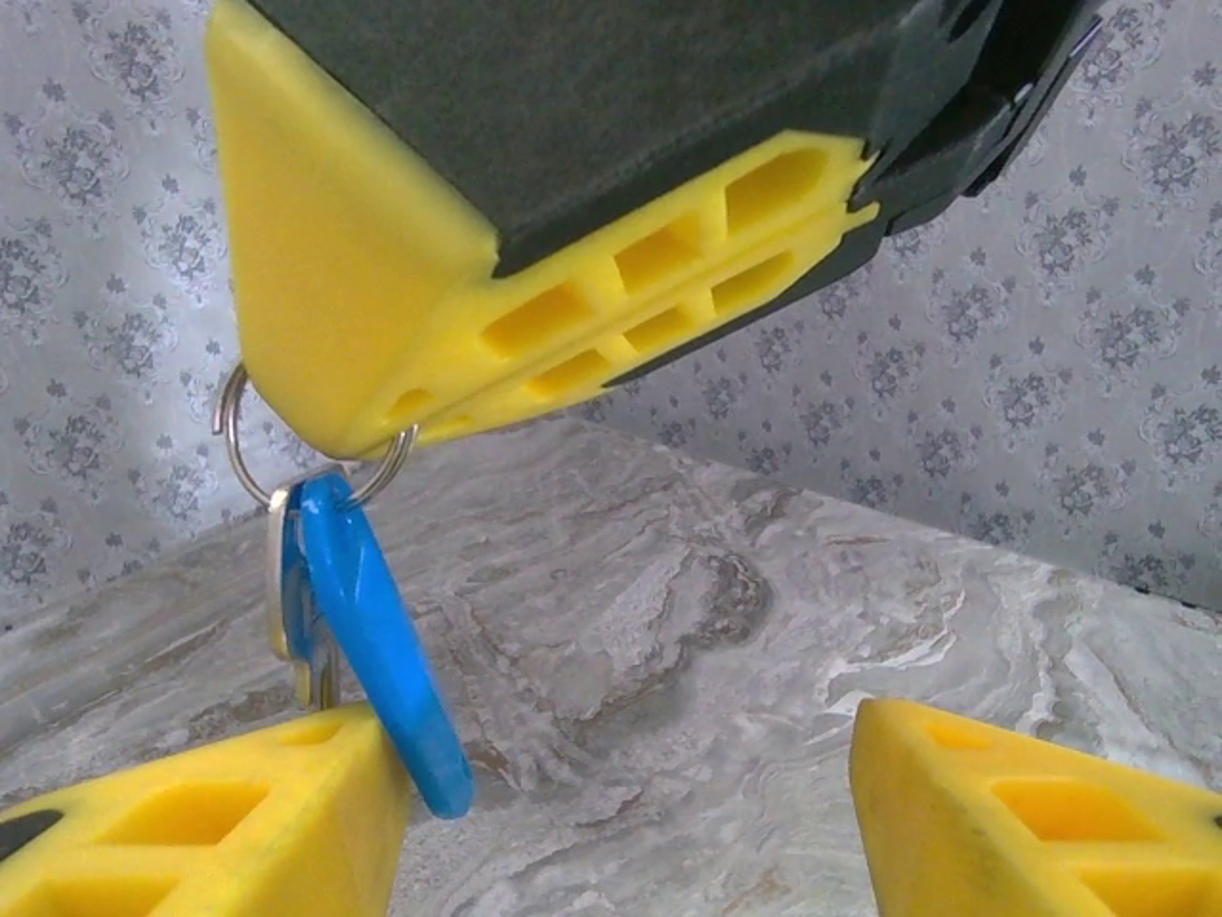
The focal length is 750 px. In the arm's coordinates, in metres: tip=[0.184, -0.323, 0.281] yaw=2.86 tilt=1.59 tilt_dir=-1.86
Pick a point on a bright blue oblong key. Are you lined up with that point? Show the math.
Bright blue oblong key: at (369, 640)
Where the gripper would land, going straight down: (630, 741)
Gap right in the picture ≈ -0.027 m
Gap up in the picture ≈ -0.006 m (measured in the arm's xy plane; from this camera angle, the point appears above the landing spot)
Picture right, in the arm's axes = (cos(yaw), sin(yaw)) = (cos(2.86), sin(2.86)) = (-0.961, 0.278)
Picture up, in the arm's axes = (-sin(yaw), cos(yaw)) = (-0.278, -0.961)
Move = gap right × picture right + gap up × picture up = -0.027 × (-0.961, 0.278) + (-0.006) × (-0.278, -0.961) = (0.028, -0.002) m
New position = tip + move = (0.184, -0.323) + (0.028, -0.002) = (0.212, -0.325) m
Distance to move = √(0.028² + (-0.002)²) = 0.028 m
Lined up (within 0.02 m)? 0.028 ≥ 0.02, so no
